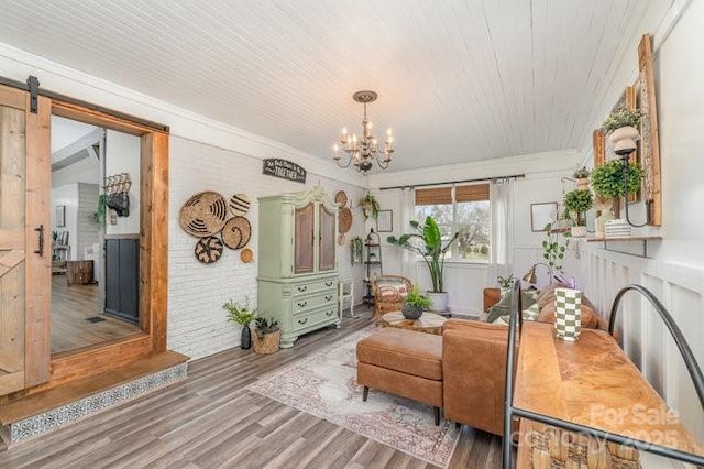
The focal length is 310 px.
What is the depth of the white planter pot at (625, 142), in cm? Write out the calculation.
Edges: (608, 138), (639, 138)
Actual span ≈ 15.1 cm
Span in pixels = 639 - 608 = 31 px
Distance = focal length × actual span / span in pixels = 310 × 15.1 / 31 = 151.0 cm
